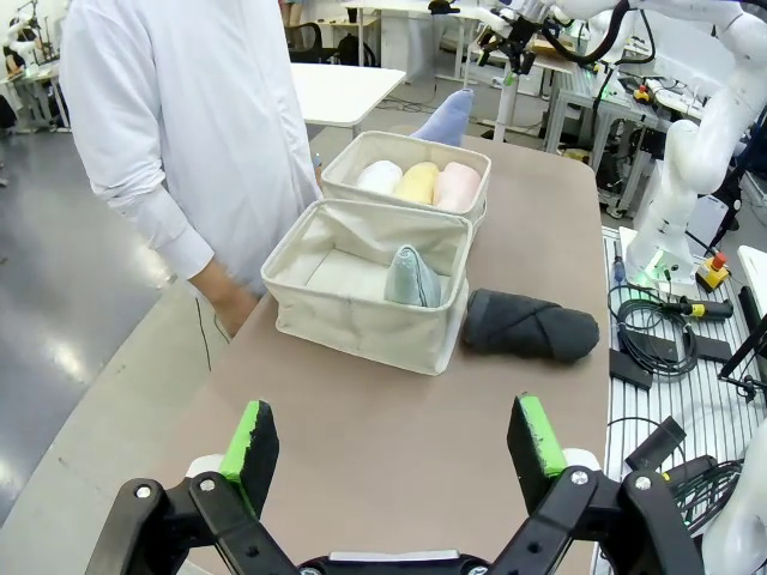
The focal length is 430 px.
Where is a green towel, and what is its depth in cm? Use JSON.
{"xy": [411, 280], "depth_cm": 54.9}
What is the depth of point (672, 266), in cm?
93.5
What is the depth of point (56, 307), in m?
1.87
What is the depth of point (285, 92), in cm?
74.3
